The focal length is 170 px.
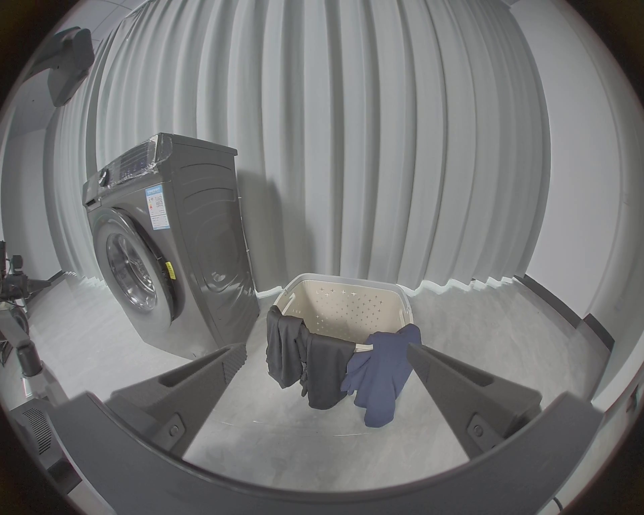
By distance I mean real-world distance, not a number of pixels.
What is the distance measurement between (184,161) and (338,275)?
0.965 m

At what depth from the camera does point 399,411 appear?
451 millimetres

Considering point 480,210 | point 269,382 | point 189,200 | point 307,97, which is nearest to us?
point 189,200

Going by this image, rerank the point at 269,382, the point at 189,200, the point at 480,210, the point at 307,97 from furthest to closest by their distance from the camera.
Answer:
the point at 480,210 → the point at 307,97 → the point at 269,382 → the point at 189,200

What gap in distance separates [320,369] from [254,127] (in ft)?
3.510

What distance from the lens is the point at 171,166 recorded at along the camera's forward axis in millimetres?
318

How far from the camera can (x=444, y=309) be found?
916mm

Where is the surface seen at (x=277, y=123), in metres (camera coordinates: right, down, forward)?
(-0.218, -0.642, 0.697)

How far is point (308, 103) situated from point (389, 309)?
1024 mm

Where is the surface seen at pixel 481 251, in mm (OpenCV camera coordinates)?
(1102, -37, 950)

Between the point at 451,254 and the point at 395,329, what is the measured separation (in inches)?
31.04

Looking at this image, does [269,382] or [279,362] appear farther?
[269,382]

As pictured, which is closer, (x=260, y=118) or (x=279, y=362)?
(x=279, y=362)

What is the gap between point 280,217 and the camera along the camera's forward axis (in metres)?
0.897

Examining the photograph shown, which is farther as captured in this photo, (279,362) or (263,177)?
(263,177)

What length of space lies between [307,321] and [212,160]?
0.703 meters

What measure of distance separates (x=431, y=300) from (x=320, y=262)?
76.5cm

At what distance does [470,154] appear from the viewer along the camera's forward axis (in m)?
0.716

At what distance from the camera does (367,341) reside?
39.2 cm

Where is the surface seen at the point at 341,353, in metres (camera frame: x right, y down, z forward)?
(0.045, 0.234, 0.391)

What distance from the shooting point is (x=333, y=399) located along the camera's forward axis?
17.11 inches

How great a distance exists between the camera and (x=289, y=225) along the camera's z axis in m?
0.922

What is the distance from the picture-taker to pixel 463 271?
106.1 centimetres
